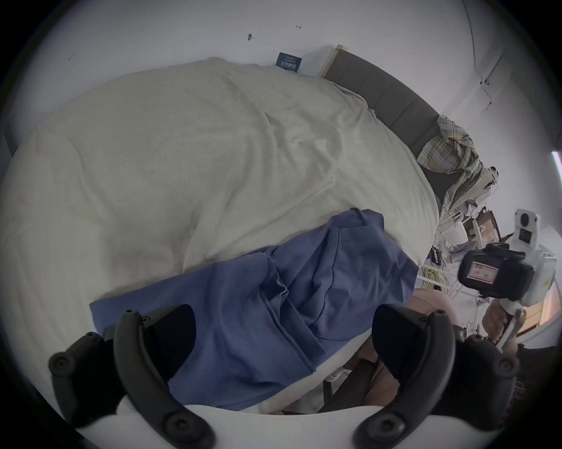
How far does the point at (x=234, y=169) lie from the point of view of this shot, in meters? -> 0.234m
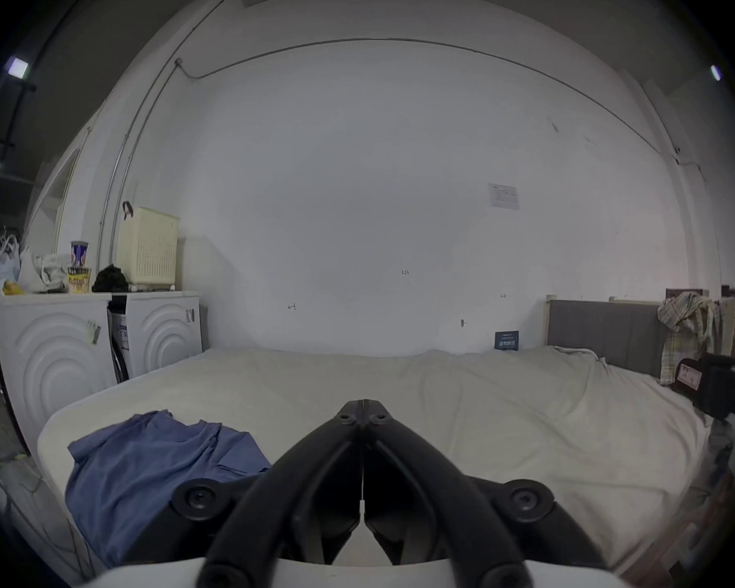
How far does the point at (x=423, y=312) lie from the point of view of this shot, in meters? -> 1.270m
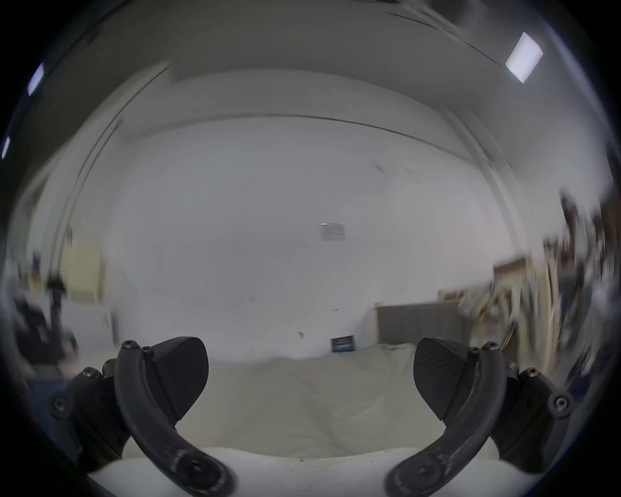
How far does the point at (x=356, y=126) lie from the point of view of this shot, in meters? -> 2.137m
